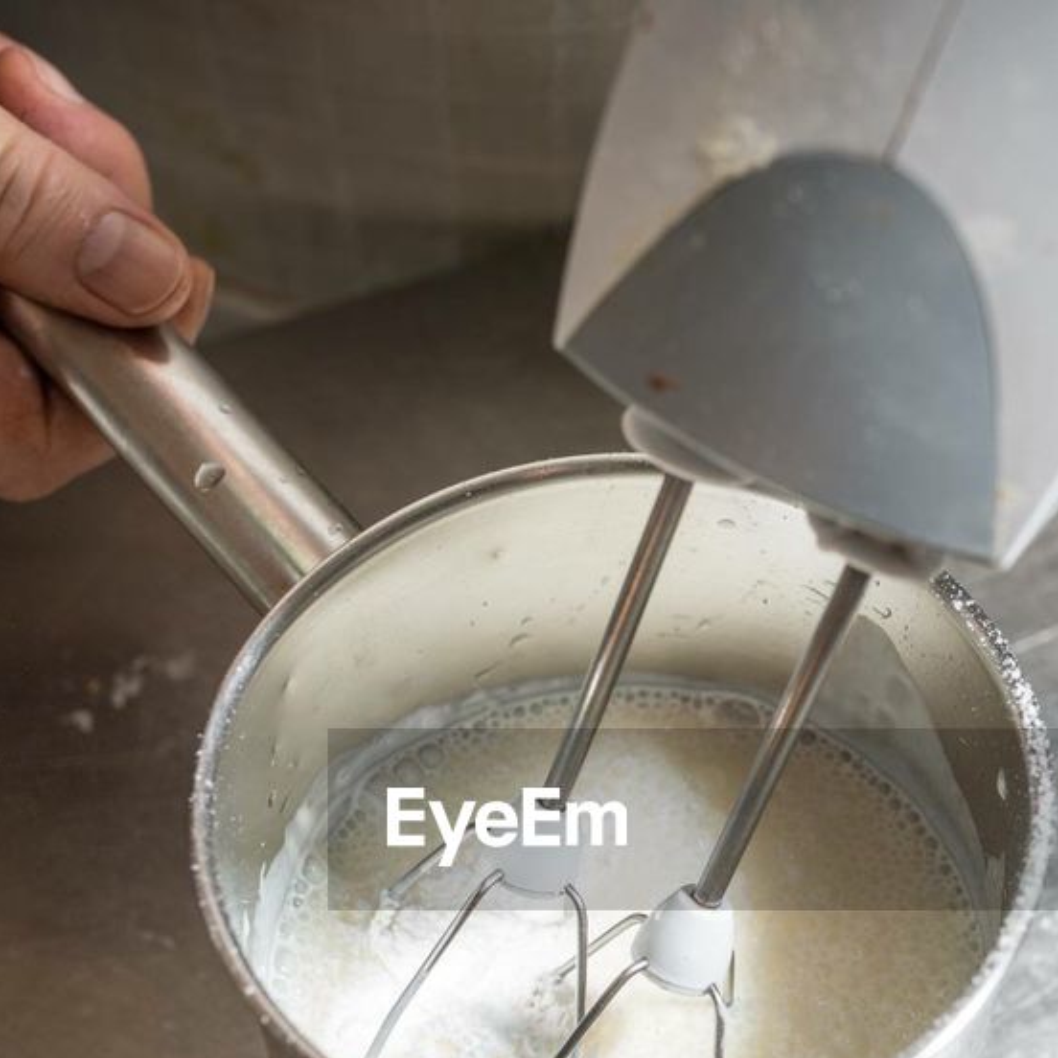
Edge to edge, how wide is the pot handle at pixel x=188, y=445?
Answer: Approximately 2.3 centimetres.
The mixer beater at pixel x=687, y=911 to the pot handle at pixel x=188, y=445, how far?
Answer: Approximately 12.5 centimetres.
